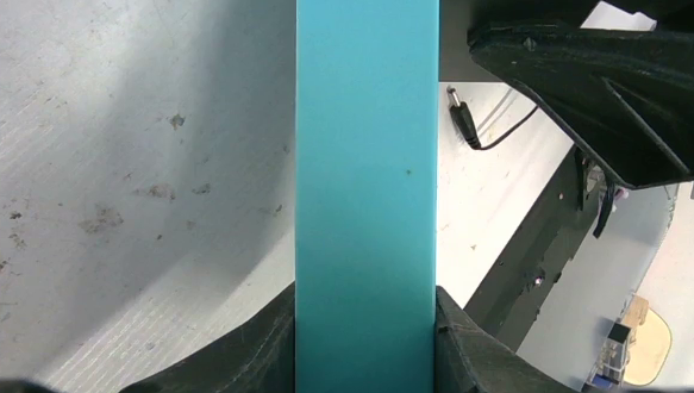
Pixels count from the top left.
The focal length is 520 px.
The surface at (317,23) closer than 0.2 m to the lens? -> yep
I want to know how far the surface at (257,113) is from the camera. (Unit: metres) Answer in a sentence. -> Looking through the camera, the surface at (257,113) is about 0.167 m away.
